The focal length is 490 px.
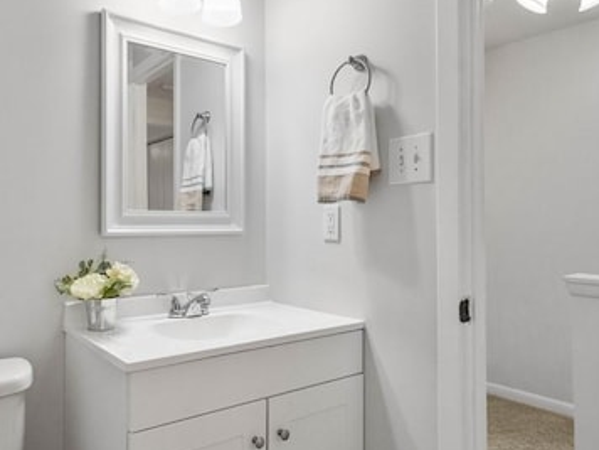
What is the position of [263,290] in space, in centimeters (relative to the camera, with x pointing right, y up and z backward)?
(-16, -26, -198)

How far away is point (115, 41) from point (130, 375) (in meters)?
1.08

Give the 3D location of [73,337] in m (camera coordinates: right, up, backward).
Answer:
(-0.68, -0.34, -1.39)

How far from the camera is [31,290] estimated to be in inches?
53.9

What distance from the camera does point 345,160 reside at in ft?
5.10

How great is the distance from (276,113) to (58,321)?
1.12m

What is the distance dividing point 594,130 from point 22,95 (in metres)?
3.09

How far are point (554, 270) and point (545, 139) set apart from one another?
0.82 metres

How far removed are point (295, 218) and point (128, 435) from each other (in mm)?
1012

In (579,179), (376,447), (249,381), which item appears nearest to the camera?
(249,381)

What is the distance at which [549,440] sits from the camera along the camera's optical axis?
284 cm

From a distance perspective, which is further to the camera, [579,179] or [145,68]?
[579,179]

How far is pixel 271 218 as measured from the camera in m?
1.99

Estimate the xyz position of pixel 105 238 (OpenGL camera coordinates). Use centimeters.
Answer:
(-64, -4, -154)

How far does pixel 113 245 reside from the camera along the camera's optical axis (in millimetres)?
1559

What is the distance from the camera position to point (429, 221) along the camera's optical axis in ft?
4.80

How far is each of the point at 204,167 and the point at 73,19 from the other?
664mm

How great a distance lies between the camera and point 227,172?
188cm

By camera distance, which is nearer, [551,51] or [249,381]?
[249,381]

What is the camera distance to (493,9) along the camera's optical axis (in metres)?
2.98

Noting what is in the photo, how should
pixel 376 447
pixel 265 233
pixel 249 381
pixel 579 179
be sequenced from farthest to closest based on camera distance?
pixel 579 179 → pixel 265 233 → pixel 376 447 → pixel 249 381

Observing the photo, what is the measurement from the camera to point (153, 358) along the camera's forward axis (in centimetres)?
112

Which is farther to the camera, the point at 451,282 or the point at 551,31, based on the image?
the point at 551,31
